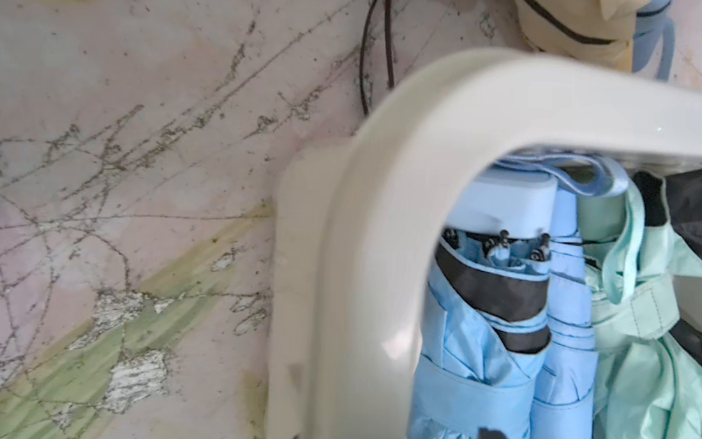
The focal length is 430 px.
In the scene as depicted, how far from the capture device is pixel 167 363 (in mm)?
194

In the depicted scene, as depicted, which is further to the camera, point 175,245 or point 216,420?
point 216,420

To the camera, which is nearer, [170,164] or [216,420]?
[170,164]

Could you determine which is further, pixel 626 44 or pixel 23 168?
pixel 626 44

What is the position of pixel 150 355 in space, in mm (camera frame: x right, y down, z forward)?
(-82, 53, 191)

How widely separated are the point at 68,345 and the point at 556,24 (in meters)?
0.237

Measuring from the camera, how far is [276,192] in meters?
0.197

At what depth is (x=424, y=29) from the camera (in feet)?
0.685

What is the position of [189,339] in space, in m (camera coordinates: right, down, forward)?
(-0.068, 0.049, 0.196)

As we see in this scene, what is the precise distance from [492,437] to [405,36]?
0.173 metres

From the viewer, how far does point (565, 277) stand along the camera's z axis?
157 millimetres

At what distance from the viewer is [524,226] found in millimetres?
140

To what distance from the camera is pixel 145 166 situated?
177 millimetres

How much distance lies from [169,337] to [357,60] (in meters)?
0.140

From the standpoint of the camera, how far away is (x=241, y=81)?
0.600 feet

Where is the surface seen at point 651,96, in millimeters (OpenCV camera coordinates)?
(60, -23, 79)

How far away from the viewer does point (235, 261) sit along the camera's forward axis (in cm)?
19.7

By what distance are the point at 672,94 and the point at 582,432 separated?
5.62 inches

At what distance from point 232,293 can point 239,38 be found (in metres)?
0.101

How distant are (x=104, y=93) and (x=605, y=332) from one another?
22.2 centimetres

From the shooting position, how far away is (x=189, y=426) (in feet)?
0.667
